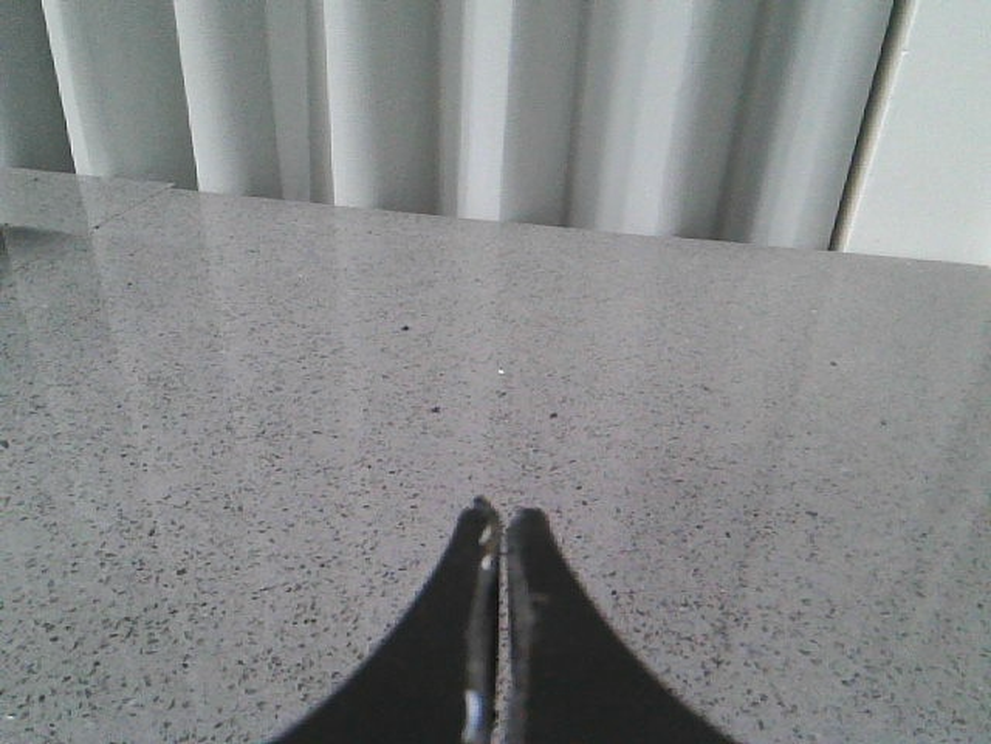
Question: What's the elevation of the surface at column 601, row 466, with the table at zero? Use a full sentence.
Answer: Measured up from the table, the surface at column 601, row 466 is at 0.0 inches.

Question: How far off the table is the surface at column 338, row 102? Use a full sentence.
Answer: Measured up from the table, the surface at column 338, row 102 is at 3.3 inches.

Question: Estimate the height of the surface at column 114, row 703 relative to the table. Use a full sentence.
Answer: The surface at column 114, row 703 is 0.0 inches above the table.

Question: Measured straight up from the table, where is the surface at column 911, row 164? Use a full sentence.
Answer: Measured up from the table, the surface at column 911, row 164 is at 2.9 inches.

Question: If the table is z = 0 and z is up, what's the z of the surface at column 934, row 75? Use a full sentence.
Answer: Measured up from the table, the surface at column 934, row 75 is at 5.4 inches.

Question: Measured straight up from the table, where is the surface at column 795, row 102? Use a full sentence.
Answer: Measured up from the table, the surface at column 795, row 102 is at 4.3 inches.

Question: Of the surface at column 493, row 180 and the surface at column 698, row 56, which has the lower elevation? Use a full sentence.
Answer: Of the surface at column 493, row 180 and the surface at column 698, row 56, the surface at column 493, row 180 is lower.

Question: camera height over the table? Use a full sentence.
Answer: The lens's height over the table is 8.2 inches.

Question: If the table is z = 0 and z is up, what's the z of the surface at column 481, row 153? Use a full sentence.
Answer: Relative to the table, the height of the surface at column 481, row 153 is 2.1 inches.

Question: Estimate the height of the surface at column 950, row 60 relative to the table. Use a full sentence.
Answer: Measured up from the table, the surface at column 950, row 60 is at 5.9 inches.

